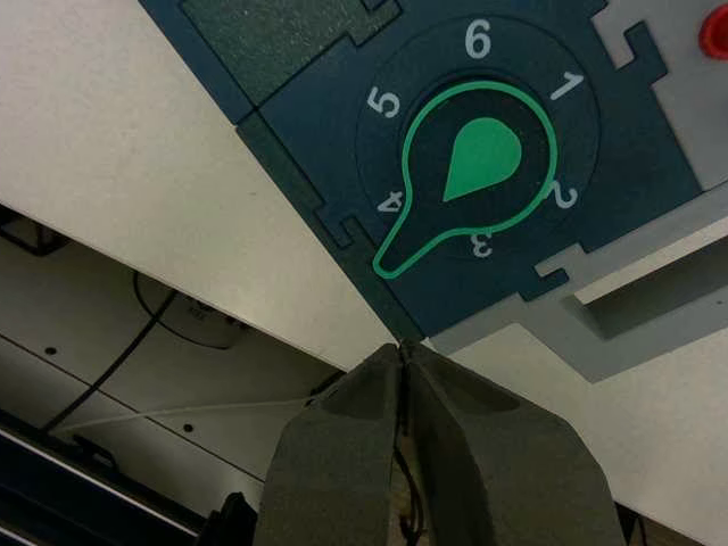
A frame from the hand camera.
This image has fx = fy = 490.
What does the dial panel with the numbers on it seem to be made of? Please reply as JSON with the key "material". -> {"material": "plastic"}
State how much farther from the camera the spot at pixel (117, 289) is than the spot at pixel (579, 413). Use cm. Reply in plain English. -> 26.4 centimeters farther.
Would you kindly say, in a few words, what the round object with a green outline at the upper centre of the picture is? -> A pointer-shaped dial knob
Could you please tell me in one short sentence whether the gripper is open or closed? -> The gripper appears to be closed, with its fingertips together.
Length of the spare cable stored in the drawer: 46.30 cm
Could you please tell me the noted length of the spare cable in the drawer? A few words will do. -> 46.30 cm
